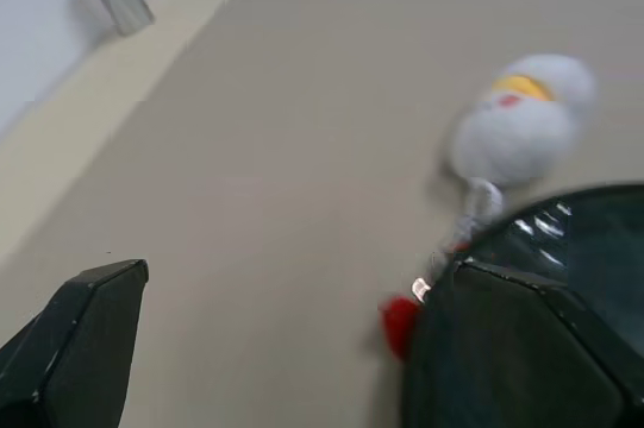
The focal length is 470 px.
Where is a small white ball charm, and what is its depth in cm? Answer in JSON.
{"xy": [519, 126], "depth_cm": 22.4}
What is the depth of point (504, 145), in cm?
22.8
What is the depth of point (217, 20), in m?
0.55
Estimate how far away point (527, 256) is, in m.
0.20
